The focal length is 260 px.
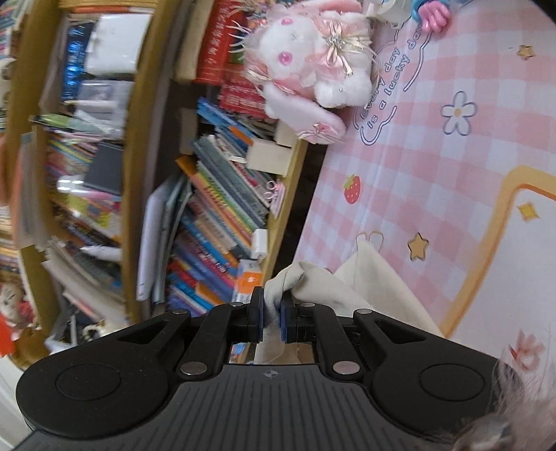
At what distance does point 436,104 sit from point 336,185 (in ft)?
0.644

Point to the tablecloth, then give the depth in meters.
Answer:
[434, 173], 0.194 meters

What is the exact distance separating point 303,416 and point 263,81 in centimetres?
37.4

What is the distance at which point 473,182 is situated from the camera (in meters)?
0.152

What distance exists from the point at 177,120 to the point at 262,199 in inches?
9.83

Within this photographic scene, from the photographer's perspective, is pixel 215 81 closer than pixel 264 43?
No

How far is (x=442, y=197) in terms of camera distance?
7.23 inches

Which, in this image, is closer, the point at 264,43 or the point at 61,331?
the point at 264,43

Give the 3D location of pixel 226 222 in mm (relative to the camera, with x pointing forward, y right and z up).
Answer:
(537, -88, 17)

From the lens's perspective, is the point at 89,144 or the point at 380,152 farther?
the point at 89,144

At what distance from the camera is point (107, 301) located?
1.389 ft

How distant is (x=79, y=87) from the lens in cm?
28.9

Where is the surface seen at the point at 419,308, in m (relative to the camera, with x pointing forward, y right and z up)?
(0.180, 0.124, -0.064)

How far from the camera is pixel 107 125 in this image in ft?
1.051

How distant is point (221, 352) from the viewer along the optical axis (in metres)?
0.065

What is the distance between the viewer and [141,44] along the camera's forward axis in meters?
0.288

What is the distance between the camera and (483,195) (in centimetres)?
14.3

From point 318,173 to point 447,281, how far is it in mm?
338
